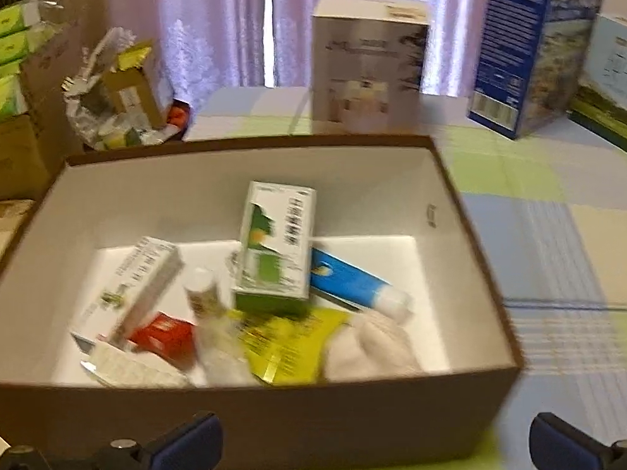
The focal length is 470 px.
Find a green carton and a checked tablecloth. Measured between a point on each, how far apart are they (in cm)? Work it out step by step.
Green carton: at (273, 249), depth ≈ 35.6 cm
Checked tablecloth: at (611, 256), depth ≈ 48.0 cm
Gap across the image ≈ 34.1 cm
Depth gap = 48.0 - 35.6 = 12.4 cm
Total distance = √(gap across the image² + depth gap²) = √(34.1² + 12.4²) = 36.3 cm
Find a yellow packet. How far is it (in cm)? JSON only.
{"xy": [289, 344], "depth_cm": 34.2}
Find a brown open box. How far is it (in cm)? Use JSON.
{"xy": [238, 407], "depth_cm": 22.2}
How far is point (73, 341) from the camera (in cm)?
34.5
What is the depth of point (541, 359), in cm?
38.1
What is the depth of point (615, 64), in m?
0.592
